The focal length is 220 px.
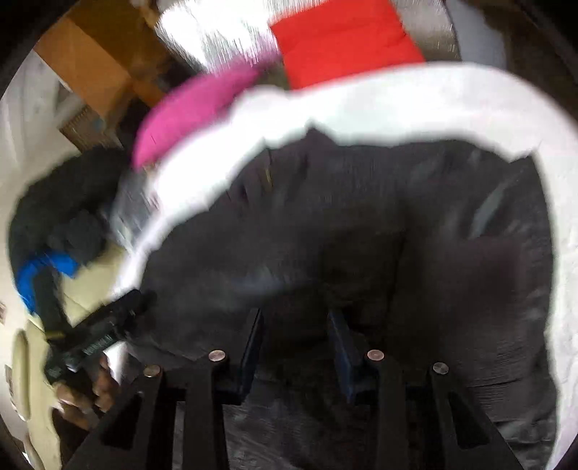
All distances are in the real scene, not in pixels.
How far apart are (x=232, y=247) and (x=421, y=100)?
13.41 inches

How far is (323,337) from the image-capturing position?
0.130 metres

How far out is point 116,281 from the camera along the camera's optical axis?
0.539m

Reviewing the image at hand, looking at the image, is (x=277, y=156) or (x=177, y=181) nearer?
(x=277, y=156)

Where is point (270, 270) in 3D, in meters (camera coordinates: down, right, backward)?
(0.013, -0.017, -0.169)

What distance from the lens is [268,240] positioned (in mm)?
195

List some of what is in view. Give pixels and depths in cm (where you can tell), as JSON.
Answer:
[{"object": "quilt", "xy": [397, 98], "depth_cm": 26.3}, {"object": "cardboard box", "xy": [90, 65]}]

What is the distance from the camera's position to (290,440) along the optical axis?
104 mm

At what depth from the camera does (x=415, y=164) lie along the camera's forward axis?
15.3cm

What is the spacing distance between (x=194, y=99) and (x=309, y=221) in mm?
520

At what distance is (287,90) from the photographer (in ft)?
1.704

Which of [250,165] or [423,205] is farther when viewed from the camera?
[250,165]

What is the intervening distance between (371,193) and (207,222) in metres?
0.227

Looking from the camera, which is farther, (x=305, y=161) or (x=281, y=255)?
(x=305, y=161)

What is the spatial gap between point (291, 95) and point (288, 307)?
1.881 feet

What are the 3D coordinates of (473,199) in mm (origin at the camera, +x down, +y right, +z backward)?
(-33, 112, -100)

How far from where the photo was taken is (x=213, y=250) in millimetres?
234

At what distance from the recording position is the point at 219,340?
15.6cm
